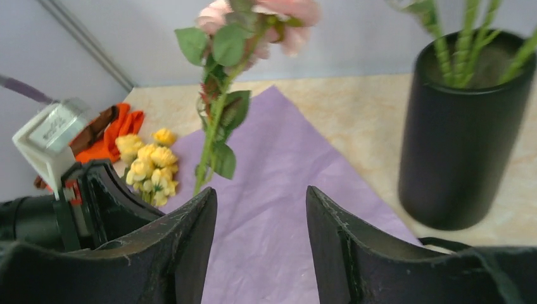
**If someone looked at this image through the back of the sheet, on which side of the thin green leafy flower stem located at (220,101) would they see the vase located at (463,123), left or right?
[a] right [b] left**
b

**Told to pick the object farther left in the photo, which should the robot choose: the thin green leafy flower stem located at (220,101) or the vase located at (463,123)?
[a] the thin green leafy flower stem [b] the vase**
a

